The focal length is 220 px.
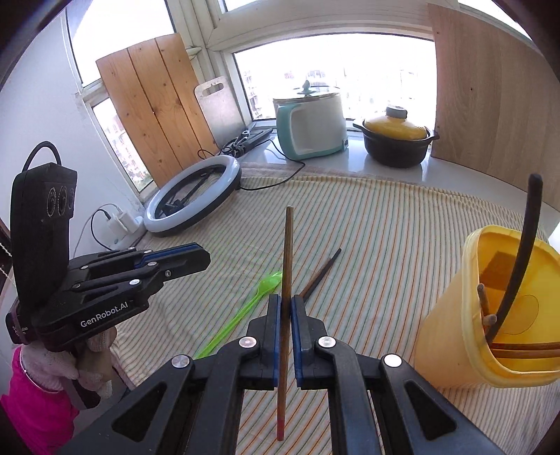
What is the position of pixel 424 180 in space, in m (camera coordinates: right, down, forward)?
(0.295, -0.130, 0.360)

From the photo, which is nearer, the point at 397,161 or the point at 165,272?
the point at 165,272

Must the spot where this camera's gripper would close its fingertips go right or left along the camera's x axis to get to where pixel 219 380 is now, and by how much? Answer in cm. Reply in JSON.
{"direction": "left", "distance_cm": 2.1}

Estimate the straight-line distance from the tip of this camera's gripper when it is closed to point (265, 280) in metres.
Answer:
0.152

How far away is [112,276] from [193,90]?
60.9cm

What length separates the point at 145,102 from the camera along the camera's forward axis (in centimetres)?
36.9

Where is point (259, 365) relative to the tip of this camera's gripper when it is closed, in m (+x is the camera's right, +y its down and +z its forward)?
(-0.009, 0.008, -0.060)

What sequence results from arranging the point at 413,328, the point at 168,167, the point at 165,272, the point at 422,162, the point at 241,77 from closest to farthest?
the point at 165,272, the point at 413,328, the point at 422,162, the point at 168,167, the point at 241,77

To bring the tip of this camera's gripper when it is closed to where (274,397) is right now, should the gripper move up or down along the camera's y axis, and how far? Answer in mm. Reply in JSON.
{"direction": "down", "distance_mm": 127}

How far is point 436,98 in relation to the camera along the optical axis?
0.306 m

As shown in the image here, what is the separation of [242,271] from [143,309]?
197mm

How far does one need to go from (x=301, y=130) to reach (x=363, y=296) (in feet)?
1.148

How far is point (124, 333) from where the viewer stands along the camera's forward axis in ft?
0.861

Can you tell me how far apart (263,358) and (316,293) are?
0.193m

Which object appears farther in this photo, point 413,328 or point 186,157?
point 186,157

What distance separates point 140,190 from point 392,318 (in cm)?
62.1

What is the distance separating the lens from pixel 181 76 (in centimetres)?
41.8

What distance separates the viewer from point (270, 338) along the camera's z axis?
0.083 meters

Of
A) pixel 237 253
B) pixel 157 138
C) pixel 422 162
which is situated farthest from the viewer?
pixel 157 138

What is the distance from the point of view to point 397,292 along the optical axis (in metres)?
0.233

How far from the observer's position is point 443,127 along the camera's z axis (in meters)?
0.345

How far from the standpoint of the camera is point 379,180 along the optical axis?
0.364 m

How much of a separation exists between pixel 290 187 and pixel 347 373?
376 mm

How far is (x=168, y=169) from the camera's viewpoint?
50.0 cm

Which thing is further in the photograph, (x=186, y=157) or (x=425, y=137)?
(x=186, y=157)

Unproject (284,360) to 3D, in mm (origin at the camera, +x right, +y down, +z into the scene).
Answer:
(1, 71, 117)

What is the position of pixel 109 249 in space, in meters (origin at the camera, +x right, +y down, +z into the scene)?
(-0.394, 0.015, 0.376)
